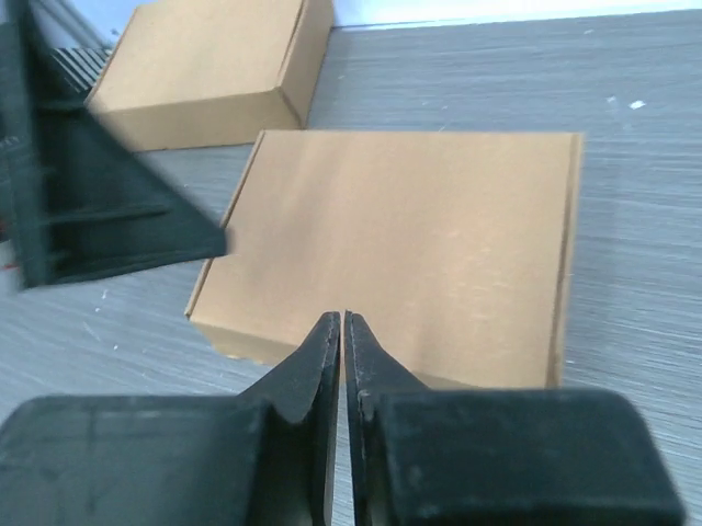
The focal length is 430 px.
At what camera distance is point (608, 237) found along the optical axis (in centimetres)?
31.7

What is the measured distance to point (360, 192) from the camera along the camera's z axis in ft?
1.066

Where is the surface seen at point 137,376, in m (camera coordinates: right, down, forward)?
(-0.192, 0.100, 0.395)

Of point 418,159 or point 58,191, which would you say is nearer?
point 58,191

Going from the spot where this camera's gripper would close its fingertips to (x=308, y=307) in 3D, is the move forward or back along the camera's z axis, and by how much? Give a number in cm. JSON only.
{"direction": "forward", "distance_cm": 14.9}

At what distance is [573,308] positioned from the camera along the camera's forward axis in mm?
304

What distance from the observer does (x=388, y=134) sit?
0.342 meters

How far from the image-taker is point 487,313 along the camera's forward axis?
0.259m

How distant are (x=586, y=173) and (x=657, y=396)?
0.173 meters

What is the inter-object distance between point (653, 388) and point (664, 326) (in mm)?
43

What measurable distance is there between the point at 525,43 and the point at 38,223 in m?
0.436

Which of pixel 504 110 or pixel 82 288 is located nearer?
pixel 504 110

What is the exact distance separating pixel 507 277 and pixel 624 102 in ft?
0.714

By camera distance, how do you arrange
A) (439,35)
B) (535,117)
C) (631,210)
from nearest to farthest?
(631,210) < (535,117) < (439,35)

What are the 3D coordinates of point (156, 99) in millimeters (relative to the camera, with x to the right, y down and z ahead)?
(-202, -181, 458)

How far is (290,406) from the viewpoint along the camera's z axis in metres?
0.072

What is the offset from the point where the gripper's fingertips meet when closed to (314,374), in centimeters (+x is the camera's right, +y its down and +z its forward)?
(-0.4, 0.5, -5.8)

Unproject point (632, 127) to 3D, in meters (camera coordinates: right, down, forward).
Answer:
(0.233, -0.114, 0.345)

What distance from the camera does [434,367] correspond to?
0.255 meters

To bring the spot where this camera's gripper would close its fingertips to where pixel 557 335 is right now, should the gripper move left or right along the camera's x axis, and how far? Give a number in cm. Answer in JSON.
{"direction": "right", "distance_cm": 12.2}

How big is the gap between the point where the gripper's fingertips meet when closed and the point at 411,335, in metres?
0.129

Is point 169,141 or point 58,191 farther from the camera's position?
point 169,141

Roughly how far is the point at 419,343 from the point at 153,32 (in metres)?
0.503

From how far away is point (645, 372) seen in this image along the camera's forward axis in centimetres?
27.5

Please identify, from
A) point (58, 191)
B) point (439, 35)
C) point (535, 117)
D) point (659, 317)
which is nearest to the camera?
point (58, 191)

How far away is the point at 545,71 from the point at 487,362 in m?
0.295

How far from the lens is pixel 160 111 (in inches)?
18.10
